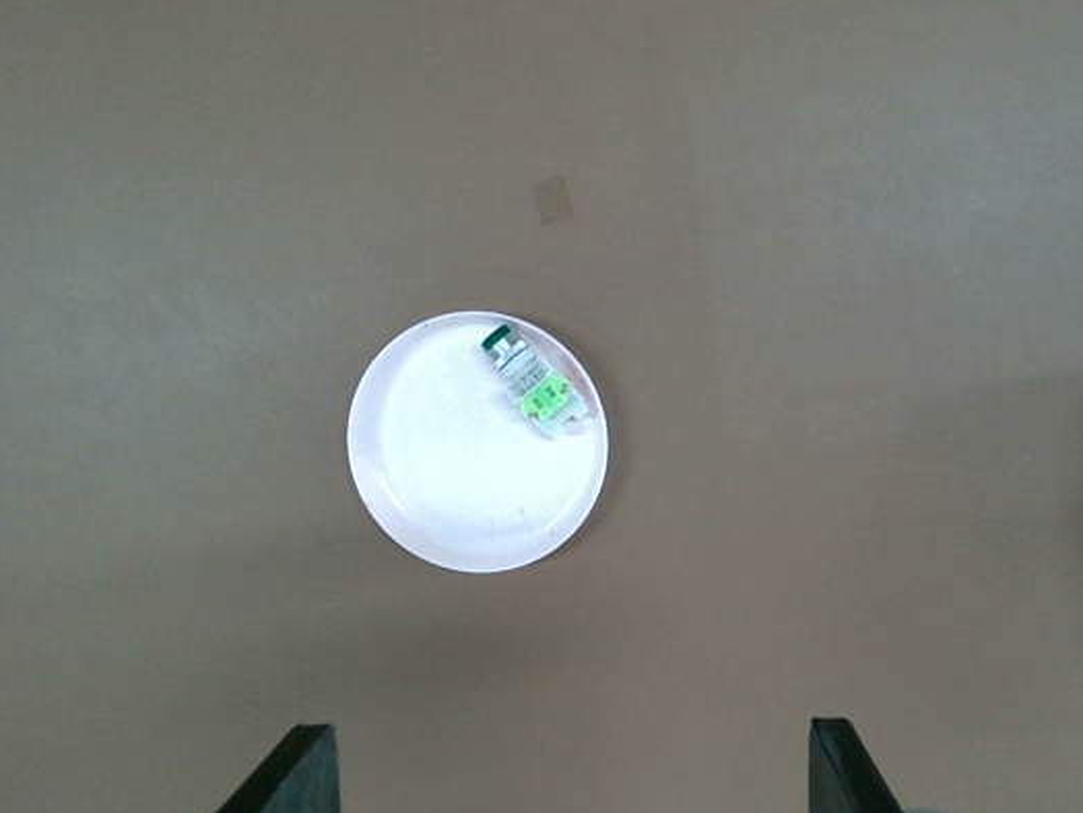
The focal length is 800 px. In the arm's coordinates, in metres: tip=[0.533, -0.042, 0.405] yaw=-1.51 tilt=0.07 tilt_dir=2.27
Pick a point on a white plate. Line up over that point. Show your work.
White plate: at (461, 479)
Spot straight below the gripper: (646, 449)
Offset right in the picture ≈ -0.136 m
Offset up in the picture ≈ -0.021 m
Picture right, in the arm's axes = (cos(yaw), sin(yaw)) = (cos(-1.51), sin(-1.51)) = (0.061, -0.998)
Picture up, in the arm's axes = (-sin(yaw), cos(yaw)) = (0.998, 0.061)
Move = offset right × picture right + offset up × picture up = -0.136 × (0.061, -0.998) + (-0.021) × (0.998, 0.061) = (-0.029, 0.134) m
Goal = tip + move = (0.533, -0.042) + (-0.029, 0.134) = (0.504, 0.092) m
Distance to move = √((-0.029)² + 0.134²) = 0.137 m
Lined up before the move (within 0.02 m)? 0.137 ≥ 0.02, so no
